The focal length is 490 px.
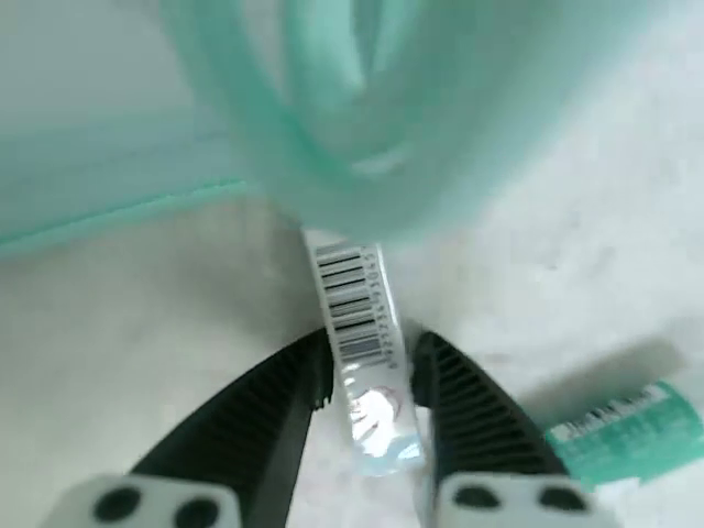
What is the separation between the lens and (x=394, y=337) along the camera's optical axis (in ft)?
0.439

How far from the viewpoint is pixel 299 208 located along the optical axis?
131mm

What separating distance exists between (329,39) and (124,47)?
1.92 inches

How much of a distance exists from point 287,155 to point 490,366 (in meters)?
0.084

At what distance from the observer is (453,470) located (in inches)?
3.33

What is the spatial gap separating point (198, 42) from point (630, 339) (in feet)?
0.471

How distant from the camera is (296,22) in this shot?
0.120 metres

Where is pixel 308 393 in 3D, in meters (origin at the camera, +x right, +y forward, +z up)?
(-0.013, 0.119, -0.031)

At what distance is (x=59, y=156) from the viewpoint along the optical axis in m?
0.123

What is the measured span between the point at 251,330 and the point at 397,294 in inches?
1.65

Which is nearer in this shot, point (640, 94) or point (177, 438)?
point (177, 438)

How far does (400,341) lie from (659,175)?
0.084 meters

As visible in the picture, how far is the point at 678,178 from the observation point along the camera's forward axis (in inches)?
5.39

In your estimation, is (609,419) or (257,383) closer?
(257,383)

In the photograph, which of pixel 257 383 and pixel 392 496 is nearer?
pixel 257 383

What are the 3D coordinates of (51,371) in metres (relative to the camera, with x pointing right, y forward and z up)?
(-0.084, 0.135, -0.029)

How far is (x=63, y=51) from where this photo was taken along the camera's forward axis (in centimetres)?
11.7

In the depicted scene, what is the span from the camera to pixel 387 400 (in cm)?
13.7

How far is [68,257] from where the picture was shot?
0.128m

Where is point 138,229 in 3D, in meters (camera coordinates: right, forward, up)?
(-0.058, 0.129, 0.009)
